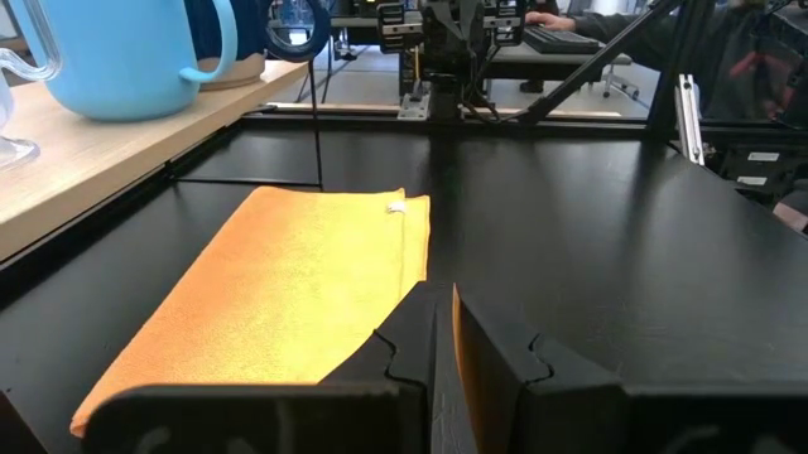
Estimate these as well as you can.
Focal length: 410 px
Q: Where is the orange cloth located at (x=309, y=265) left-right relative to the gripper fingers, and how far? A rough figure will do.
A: left 10cm
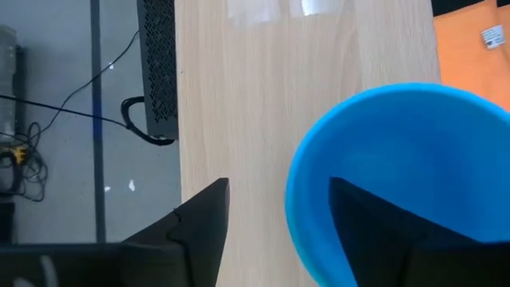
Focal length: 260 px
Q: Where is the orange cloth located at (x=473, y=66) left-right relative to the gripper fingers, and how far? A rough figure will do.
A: right 23cm
